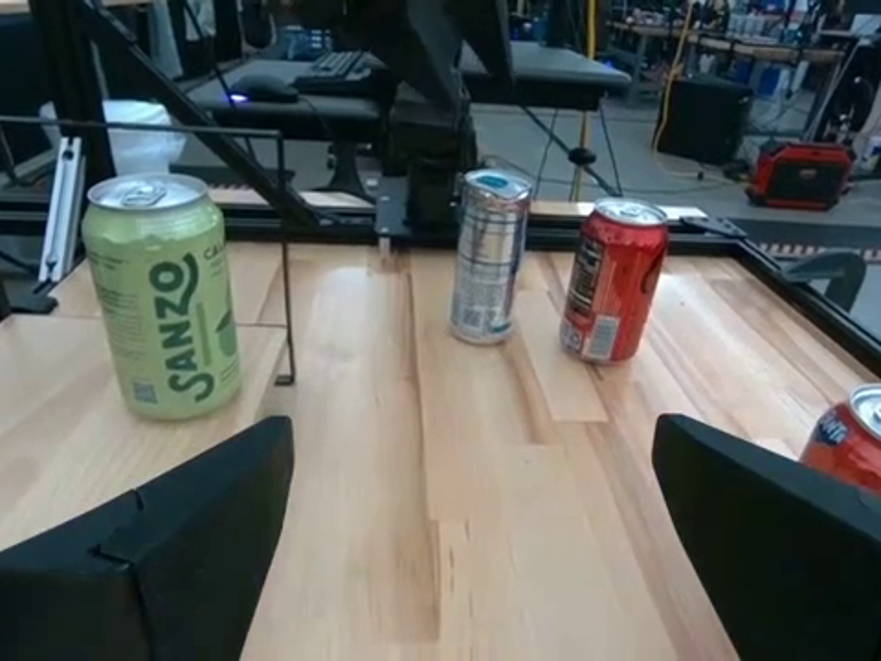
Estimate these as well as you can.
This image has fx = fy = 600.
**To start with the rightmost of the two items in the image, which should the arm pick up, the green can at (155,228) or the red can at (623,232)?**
the red can

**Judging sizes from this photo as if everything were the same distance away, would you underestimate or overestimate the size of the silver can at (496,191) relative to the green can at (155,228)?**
underestimate

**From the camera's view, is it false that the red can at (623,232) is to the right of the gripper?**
no

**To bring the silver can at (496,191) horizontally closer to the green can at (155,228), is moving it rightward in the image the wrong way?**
yes

